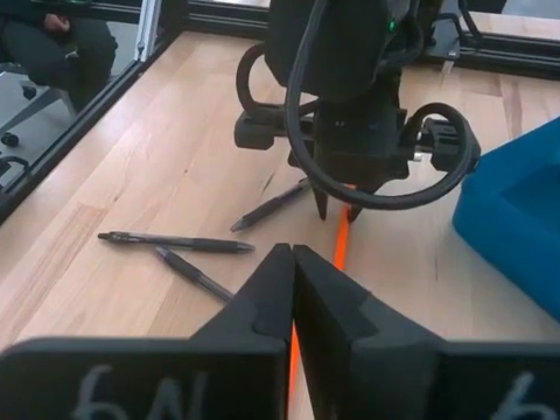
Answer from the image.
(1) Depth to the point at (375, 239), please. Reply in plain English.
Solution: 13.7 inches, roughly.
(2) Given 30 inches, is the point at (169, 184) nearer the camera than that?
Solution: Yes
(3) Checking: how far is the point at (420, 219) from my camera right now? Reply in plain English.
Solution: Estimated at 14.3 inches.
